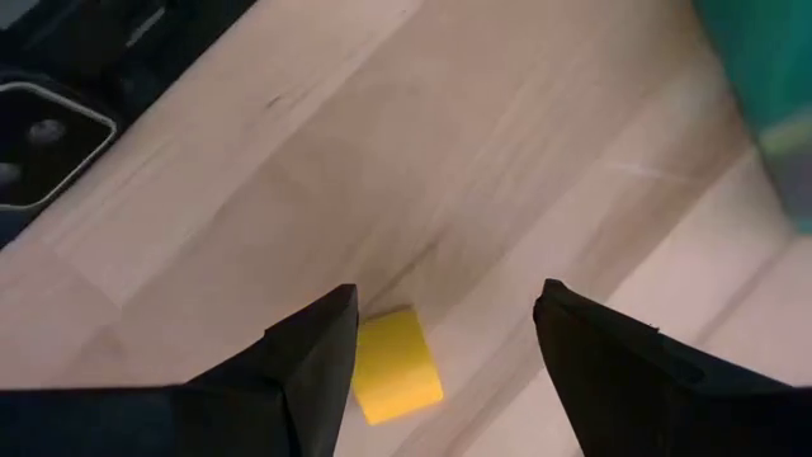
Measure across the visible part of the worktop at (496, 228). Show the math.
Actual size ≈ 32.3 cm
Edge pixels: (27, 228), (788, 228)
Size in the image = 788 − 27 = 761 px
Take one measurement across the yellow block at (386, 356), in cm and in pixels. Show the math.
Actual size ≈ 3.9 cm
Edge pixels: (374, 316), (405, 416)
Size in the image = √((405 − 374)² + (416 − 316)²) = 105 px
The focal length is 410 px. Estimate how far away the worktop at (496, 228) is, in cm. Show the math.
Distance from the camera = focal length × actual size / size in the image = 410 × 32.3 / 761 = 17.4 cm
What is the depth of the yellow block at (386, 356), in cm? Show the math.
Distance from the camera = focal length × actual size / size in the image = 410 × 3.9 / 105 = 15.2 cm
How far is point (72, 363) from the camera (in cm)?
15.8
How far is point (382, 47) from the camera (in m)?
0.166
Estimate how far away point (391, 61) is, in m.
0.167
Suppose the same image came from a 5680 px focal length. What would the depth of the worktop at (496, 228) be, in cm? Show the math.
Distance from the camera = focal length × actual size / size in the image = 5680 × 32.3 / 761 = 241.1 cm
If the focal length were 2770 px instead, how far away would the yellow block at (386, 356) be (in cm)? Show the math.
Distance from the camera = focal length × actual size / size in the image = 2770 × 3.9 / 105 = 102.9 cm
